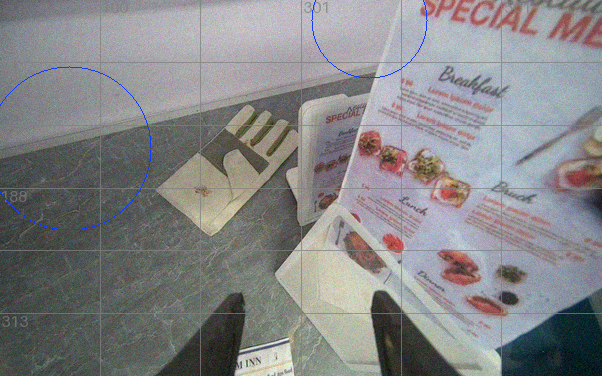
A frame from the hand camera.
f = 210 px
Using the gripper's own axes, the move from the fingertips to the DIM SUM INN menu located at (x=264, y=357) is 56 millimetres left, 252 millimetres down and 101 millimetres forward.
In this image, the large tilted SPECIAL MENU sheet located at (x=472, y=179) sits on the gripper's right.
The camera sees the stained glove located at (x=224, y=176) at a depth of 396 millimetres.
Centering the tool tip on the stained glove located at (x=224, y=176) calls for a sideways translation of 148 millimetres left.
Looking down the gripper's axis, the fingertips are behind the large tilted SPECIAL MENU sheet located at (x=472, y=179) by 47 millimetres.
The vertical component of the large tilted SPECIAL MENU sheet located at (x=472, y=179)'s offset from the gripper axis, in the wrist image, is 36 millimetres up.
